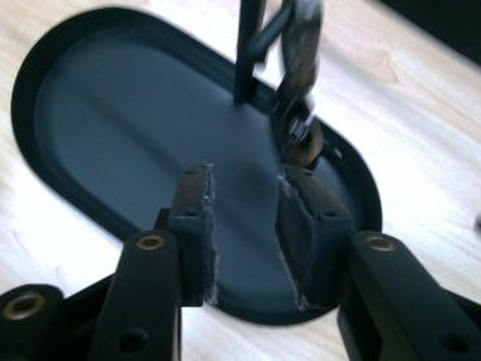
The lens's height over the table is 263 millimeters.
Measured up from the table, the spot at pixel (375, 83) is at 0 millimeters.
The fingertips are 151 millimeters off the table.
